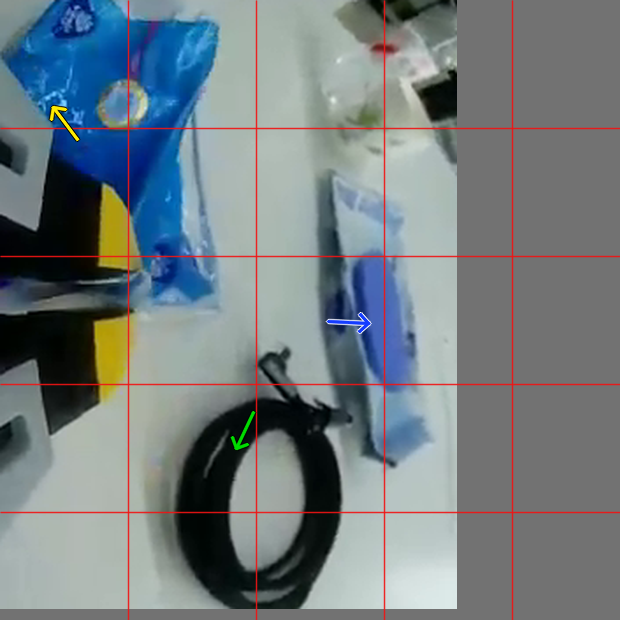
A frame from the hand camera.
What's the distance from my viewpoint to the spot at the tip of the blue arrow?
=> 23.5 cm
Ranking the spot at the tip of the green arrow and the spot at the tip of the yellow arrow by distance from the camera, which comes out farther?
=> The spot at the tip of the green arrow
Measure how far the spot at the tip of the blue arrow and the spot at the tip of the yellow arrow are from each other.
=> 21.7 cm
